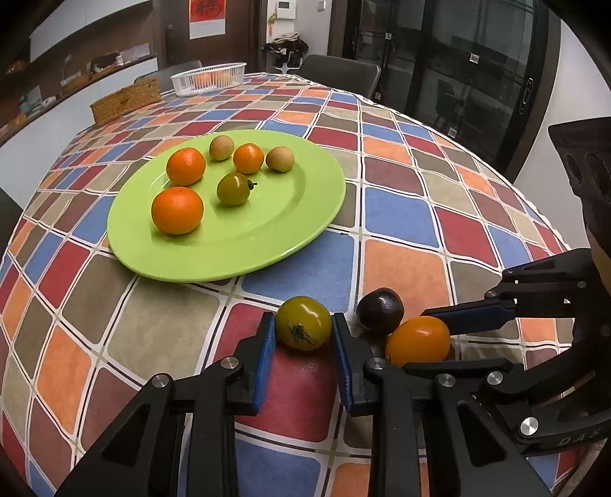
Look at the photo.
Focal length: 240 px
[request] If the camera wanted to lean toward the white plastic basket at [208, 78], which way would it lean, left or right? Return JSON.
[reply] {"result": "left"}
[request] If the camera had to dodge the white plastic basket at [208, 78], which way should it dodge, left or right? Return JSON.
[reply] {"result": "right"}
